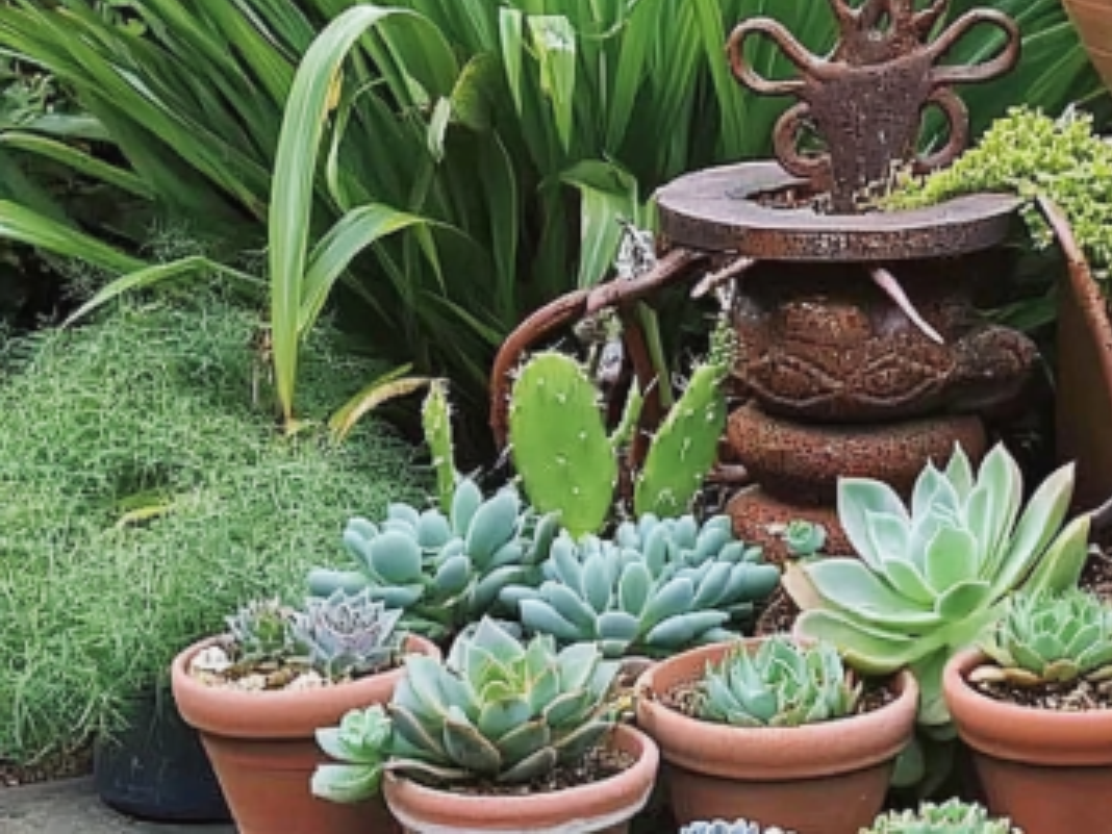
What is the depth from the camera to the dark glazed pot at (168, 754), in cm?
628.4
